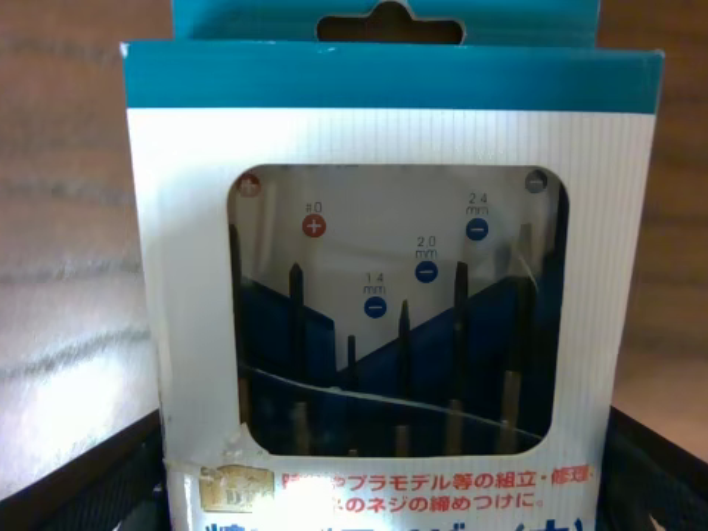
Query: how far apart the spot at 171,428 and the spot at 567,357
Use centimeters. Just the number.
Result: 5.9
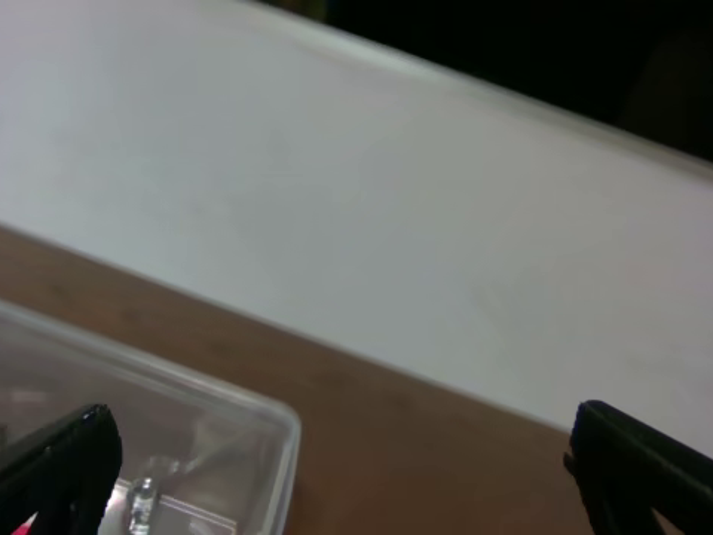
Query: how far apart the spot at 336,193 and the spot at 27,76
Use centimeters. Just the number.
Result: 40.8
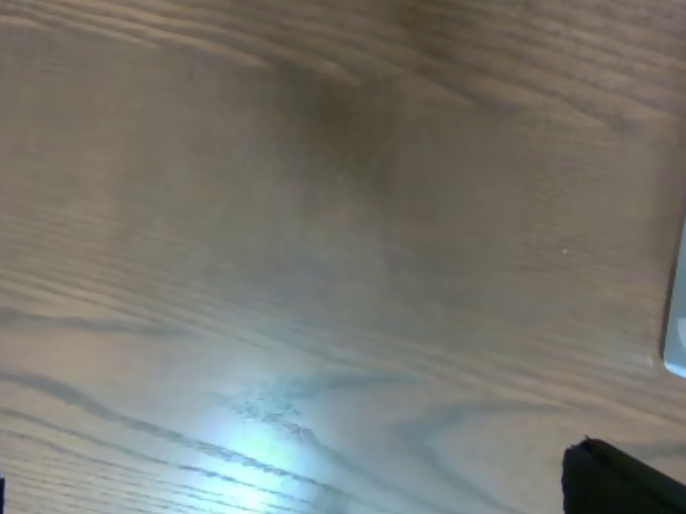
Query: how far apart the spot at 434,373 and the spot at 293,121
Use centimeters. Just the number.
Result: 18.9
